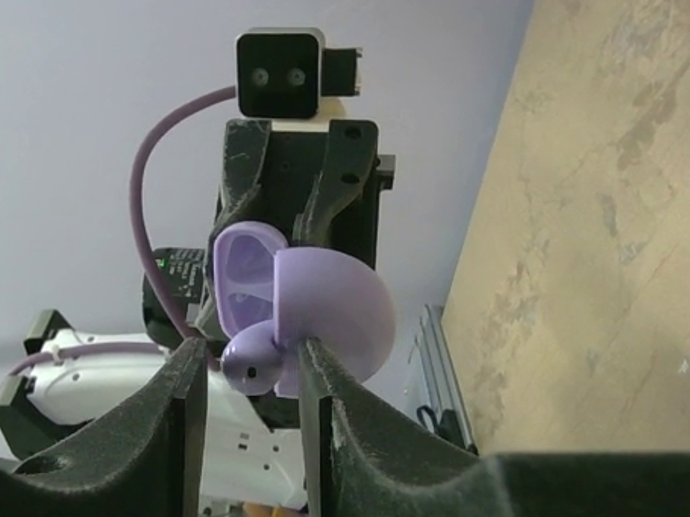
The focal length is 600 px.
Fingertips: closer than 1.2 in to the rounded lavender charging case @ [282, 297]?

Yes.

